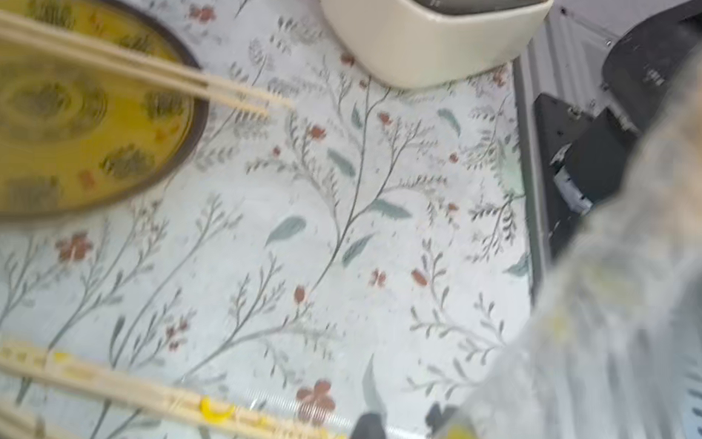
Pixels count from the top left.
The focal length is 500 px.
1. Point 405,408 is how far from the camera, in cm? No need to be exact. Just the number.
25
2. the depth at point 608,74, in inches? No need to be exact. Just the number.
12
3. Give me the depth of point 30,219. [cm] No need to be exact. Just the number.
24
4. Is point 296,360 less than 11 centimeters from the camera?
No.
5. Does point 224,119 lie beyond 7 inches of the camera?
Yes.
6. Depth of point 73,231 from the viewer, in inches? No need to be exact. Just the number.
10
